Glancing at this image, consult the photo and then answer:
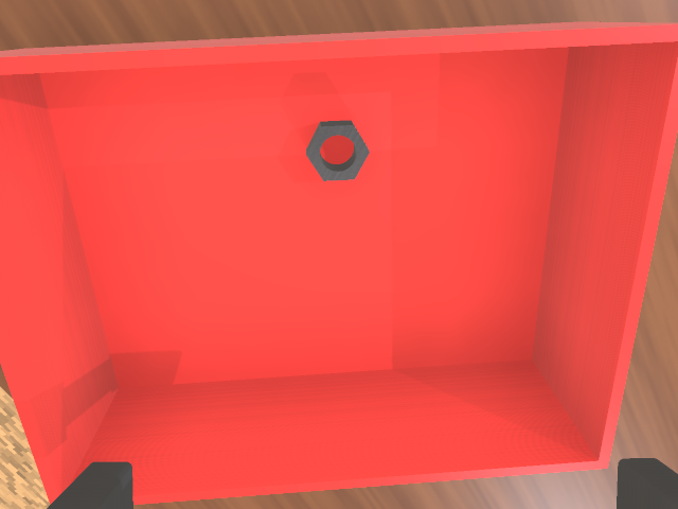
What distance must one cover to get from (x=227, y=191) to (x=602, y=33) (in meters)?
0.131

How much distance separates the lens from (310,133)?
196mm

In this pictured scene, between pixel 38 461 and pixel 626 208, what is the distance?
19.8cm

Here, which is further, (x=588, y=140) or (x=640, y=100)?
(x=588, y=140)

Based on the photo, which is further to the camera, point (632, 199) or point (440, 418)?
point (440, 418)

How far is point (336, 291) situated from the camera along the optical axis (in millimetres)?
222

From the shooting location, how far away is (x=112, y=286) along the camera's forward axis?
0.707 ft

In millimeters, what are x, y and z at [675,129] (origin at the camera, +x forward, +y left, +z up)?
(141, -87, 32)

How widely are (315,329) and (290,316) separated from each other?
0.012m

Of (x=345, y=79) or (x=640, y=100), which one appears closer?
(x=640, y=100)

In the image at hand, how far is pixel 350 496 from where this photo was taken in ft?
0.893

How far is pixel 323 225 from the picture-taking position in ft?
0.689

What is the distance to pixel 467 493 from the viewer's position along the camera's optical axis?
0.276 m

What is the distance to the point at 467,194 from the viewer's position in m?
0.208

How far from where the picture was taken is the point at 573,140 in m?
0.190

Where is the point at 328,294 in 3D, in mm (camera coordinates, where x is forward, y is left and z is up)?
(222, 4, -16)

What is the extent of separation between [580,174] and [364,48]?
0.099m
